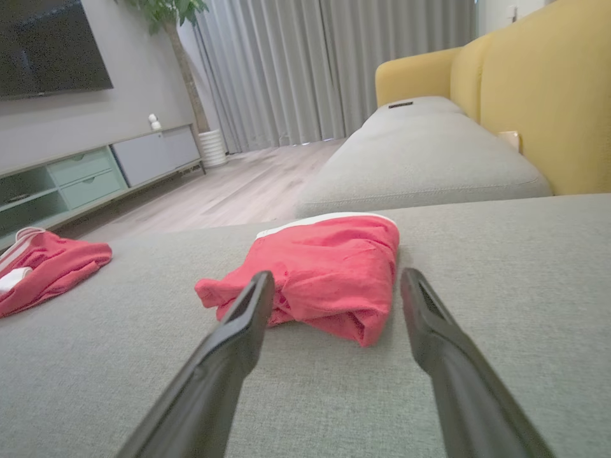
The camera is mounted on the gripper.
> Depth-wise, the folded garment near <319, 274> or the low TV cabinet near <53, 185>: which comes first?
The folded garment.
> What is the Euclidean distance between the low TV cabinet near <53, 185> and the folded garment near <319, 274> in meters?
2.38 m.
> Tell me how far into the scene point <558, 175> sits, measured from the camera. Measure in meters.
0.60 m.
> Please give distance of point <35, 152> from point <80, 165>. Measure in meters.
0.40 m.
